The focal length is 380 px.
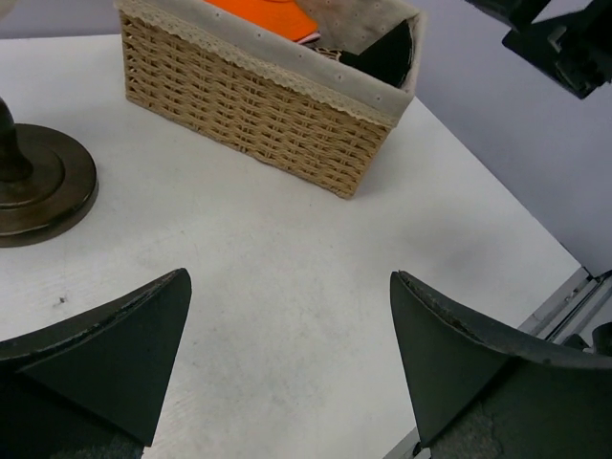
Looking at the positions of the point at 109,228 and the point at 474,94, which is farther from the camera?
the point at 474,94

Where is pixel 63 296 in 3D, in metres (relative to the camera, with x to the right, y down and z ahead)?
(-0.231, 0.061, 0.358)

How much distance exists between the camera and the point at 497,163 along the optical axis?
0.755 metres

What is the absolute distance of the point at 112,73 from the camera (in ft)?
1.776

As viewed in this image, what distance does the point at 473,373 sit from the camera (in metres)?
0.077

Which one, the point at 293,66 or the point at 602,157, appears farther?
the point at 602,157

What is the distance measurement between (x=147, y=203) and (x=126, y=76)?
185mm

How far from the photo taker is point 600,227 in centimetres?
64.9

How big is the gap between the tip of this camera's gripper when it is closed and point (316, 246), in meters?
0.335

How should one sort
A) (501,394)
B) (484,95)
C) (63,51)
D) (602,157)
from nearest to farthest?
(501,394) < (63,51) < (602,157) < (484,95)

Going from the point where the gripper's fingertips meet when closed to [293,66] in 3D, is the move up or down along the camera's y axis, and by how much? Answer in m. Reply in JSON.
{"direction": "up", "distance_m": 0.199}

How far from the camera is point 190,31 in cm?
40.8

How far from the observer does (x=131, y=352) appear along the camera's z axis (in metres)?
0.099

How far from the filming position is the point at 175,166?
0.485m

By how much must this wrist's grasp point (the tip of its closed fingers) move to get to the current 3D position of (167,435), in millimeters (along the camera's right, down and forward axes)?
(-113, 158, 173)

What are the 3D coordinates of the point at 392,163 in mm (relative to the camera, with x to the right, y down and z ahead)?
(147, -116, 625)

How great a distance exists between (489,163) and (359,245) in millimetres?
435

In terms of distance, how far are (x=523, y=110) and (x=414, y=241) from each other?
0.370 m

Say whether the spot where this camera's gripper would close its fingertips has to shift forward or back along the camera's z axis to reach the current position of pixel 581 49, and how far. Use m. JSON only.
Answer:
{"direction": "forward", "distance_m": 0.091}

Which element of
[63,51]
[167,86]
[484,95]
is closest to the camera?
[167,86]

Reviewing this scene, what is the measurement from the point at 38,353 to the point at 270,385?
329 millimetres

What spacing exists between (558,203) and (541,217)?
0.043 meters

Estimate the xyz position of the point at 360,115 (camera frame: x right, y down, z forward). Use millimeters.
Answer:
(65, -136, 429)

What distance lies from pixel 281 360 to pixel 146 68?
0.392 metres

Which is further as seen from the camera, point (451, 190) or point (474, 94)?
point (474, 94)

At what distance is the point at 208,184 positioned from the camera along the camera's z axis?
48.6 centimetres

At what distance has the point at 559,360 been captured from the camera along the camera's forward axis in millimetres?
64
